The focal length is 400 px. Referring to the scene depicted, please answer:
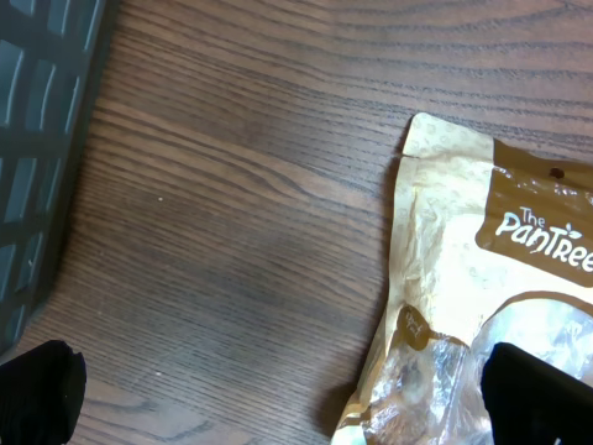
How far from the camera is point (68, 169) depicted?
0.651 ft

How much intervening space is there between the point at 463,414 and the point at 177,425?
0.163 m

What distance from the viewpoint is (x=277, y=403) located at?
239 millimetres

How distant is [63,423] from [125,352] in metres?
0.162

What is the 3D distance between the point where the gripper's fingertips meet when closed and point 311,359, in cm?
14.9

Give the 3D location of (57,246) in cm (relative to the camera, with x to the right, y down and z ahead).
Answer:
(-13.7, 1.4, 22.0)

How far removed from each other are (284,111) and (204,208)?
0.069 metres

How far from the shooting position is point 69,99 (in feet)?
0.545

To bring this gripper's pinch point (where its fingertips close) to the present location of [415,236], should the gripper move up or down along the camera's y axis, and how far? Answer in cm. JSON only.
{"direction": "up", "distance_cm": 2.7}

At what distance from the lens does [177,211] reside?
224 mm

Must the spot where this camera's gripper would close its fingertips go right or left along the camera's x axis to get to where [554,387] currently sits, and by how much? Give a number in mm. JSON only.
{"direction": "right", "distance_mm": 53}

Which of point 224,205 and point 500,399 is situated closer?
point 500,399

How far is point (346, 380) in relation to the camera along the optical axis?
0.779 feet

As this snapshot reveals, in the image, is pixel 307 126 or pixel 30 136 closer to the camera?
pixel 30 136

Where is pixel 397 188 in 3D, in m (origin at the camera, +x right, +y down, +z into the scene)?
(0.051, -0.017, 0.209)

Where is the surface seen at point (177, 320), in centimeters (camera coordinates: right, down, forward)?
(-7.0, 5.8, 23.2)

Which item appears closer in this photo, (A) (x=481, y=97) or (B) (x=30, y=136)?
(B) (x=30, y=136)

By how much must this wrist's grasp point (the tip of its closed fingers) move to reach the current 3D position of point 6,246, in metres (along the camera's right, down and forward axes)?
(-0.106, -0.025, 0.054)

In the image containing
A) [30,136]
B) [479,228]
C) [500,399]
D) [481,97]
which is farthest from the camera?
[481,97]

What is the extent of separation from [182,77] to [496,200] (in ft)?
0.570

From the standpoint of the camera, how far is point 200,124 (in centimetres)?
21.9

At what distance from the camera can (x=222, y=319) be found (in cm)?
23.2

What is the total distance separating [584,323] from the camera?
0.689ft

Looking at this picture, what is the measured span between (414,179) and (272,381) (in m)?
0.141

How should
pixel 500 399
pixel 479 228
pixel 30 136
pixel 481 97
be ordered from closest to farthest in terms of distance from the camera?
1. pixel 500 399
2. pixel 30 136
3. pixel 479 228
4. pixel 481 97

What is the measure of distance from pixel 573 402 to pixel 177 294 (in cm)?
19.9

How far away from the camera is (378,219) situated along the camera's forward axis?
226mm
